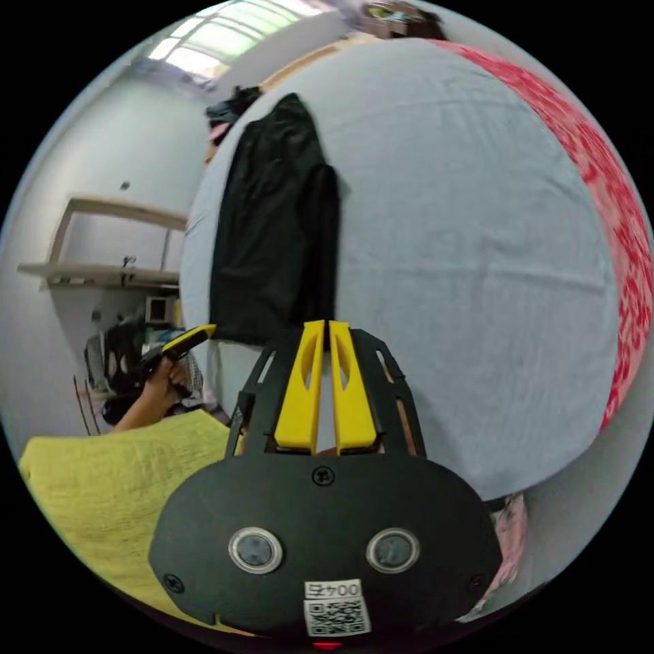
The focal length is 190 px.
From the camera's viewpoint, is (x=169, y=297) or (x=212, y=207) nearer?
(x=212, y=207)

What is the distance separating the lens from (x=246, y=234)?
0.39 metres

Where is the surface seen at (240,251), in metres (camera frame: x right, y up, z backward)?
(-0.211, 0.191, -0.397)

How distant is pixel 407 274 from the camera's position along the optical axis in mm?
223

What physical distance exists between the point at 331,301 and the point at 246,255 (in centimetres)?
25.1

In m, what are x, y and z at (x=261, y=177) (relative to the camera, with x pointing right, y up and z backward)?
(-0.167, 0.377, -0.358)

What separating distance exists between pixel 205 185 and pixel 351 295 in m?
0.95

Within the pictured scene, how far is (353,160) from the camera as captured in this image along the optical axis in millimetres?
253

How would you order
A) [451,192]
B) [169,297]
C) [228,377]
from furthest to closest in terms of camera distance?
[169,297], [228,377], [451,192]

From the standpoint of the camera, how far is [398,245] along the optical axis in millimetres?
226

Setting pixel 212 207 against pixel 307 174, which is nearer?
pixel 307 174

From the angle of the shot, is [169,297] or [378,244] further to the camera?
[169,297]

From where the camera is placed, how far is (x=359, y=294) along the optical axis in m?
0.26

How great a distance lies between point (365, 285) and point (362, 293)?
0.042 feet

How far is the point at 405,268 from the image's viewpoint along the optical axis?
0.735ft

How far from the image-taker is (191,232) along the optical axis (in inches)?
25.34

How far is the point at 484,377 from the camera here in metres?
0.18

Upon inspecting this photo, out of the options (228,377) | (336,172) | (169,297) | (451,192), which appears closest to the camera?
(451,192)

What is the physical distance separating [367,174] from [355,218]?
0.288 feet

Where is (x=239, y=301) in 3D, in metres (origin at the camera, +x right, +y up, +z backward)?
(-0.203, 0.069, -0.399)

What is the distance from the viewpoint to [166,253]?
2.23m

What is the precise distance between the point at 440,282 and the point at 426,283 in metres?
0.02

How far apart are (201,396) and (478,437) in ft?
6.51
